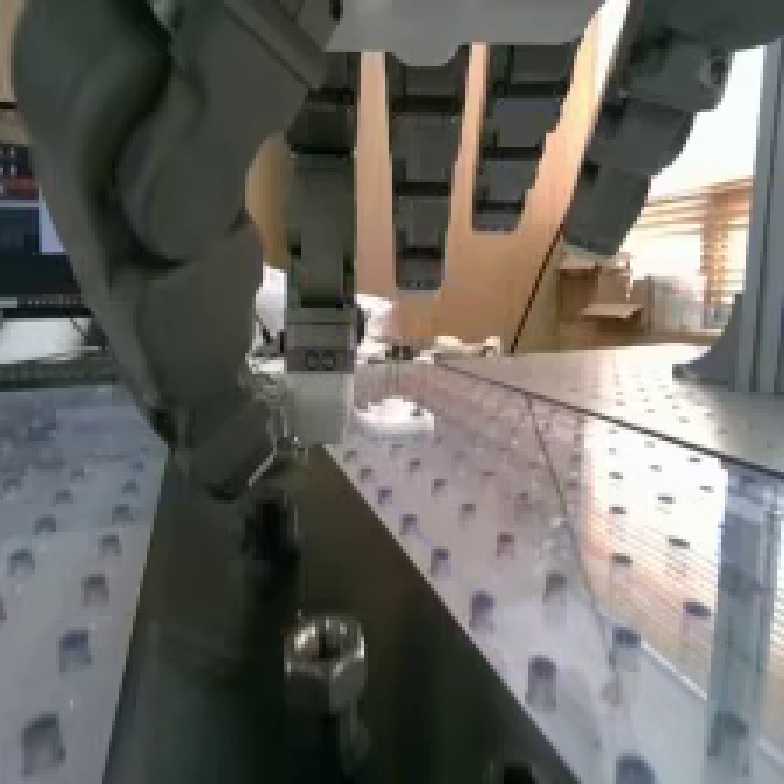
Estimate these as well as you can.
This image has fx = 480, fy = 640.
- The larger nut: how wide? Answer in a sentence.
- The true width of the larger nut is 0.012m.
